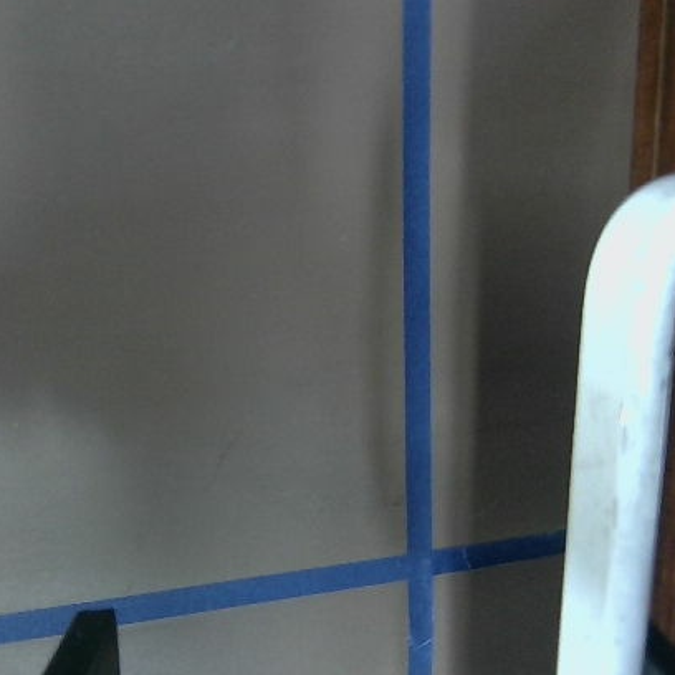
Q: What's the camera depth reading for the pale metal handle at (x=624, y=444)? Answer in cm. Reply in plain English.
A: I'd say 13.6 centimeters.
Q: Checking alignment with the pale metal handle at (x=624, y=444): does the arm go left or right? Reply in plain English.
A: Hmm, right.
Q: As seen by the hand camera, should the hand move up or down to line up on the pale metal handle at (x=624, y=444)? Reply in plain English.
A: Up.
